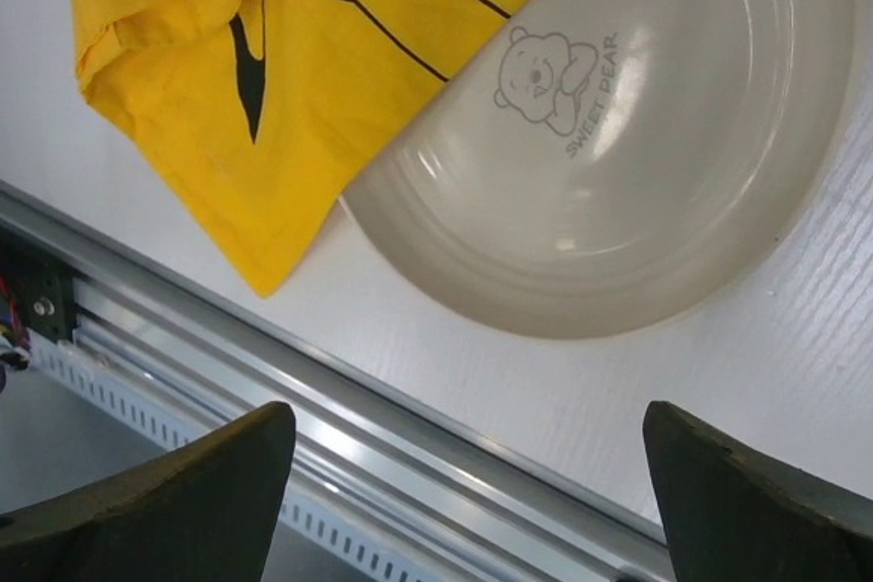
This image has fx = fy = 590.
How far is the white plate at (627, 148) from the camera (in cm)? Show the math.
True size ≈ 12.8 cm
Edge pixels: (518, 13), (767, 253)
Apparent size = √((767 − 518)² + (253 − 13)²) = 346 px
Depth = focal length × true size ÷ apparent size = 590 × 12.8 ÷ 346 = 21.8 cm
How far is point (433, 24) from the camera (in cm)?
22.4
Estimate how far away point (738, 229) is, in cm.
22.0
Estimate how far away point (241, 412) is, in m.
0.390
